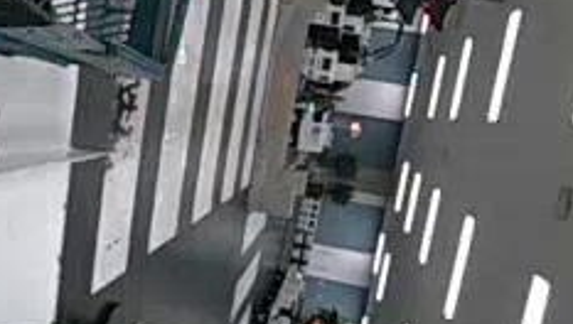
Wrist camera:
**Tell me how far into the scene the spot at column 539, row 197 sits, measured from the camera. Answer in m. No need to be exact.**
Roughly 4.47 m from the viewpoint.

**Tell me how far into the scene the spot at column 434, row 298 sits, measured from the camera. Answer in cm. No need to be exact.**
747 cm.

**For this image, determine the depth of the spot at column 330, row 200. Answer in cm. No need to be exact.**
It's 1526 cm away.

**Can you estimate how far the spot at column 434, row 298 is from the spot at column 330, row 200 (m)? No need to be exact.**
approx 7.87 m

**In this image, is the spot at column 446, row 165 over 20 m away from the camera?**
No.

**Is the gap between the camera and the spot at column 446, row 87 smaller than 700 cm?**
No.

